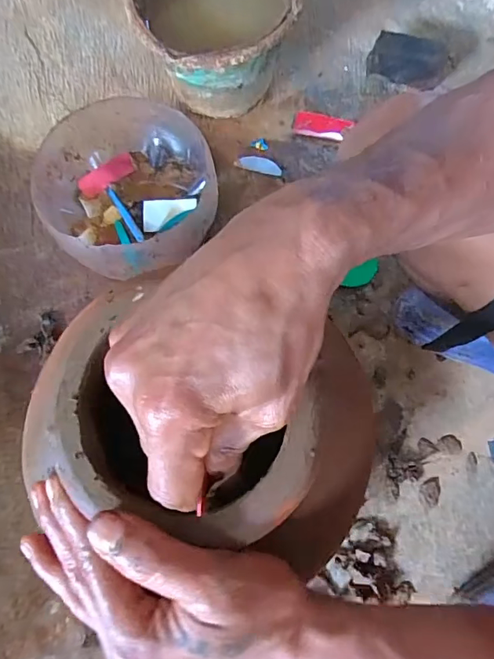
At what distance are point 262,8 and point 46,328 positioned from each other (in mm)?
603

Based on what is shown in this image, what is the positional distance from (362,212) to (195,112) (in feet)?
2.229

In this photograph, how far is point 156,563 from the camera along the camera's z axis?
0.650ft

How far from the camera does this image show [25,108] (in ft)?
2.676

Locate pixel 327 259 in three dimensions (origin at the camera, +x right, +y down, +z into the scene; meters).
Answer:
(0.032, -0.028, 0.185)

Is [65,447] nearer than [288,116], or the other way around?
[65,447]

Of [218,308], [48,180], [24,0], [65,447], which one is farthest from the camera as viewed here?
[24,0]

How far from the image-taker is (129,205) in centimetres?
72.0

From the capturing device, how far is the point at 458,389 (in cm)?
64.0

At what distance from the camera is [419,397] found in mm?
637

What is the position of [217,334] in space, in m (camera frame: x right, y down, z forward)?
(-0.011, 0.002, 0.175)

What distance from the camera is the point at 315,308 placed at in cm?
18.7

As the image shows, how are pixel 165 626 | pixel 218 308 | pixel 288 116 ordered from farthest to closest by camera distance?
pixel 288 116 > pixel 165 626 > pixel 218 308

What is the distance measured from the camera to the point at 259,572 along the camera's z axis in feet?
0.707

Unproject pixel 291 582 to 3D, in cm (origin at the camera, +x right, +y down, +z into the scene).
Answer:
(2.2, 12.4, 22.6)

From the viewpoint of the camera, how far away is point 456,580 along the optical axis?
1.864 ft

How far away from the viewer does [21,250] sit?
2.355 feet

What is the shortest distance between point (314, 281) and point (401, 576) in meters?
0.529

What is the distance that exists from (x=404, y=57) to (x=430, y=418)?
590 mm

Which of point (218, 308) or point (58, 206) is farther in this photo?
point (58, 206)

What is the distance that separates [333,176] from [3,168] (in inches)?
29.14

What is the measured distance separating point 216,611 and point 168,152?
26.96 inches

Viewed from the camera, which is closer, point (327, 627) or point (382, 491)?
point (327, 627)
